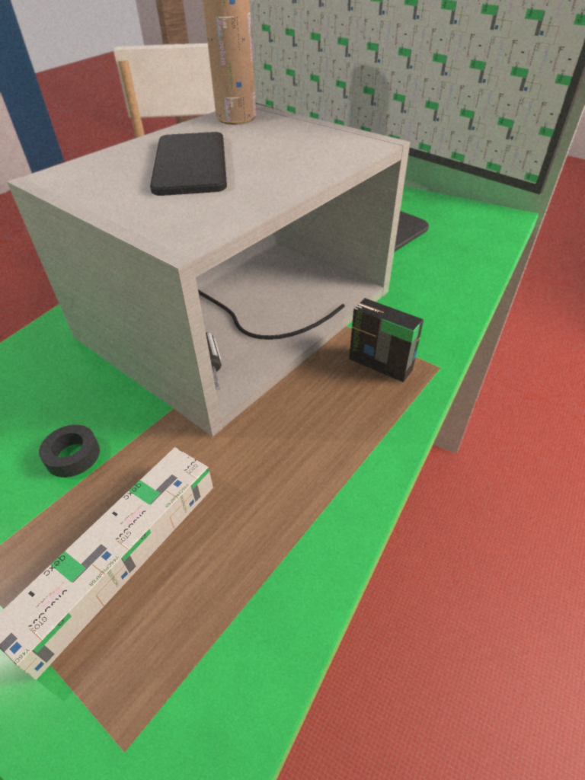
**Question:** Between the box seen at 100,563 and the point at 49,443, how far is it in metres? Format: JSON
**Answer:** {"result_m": 0.171}

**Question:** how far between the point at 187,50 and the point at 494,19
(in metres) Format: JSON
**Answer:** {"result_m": 1.099}

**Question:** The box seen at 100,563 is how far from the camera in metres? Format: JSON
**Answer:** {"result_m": 0.398}

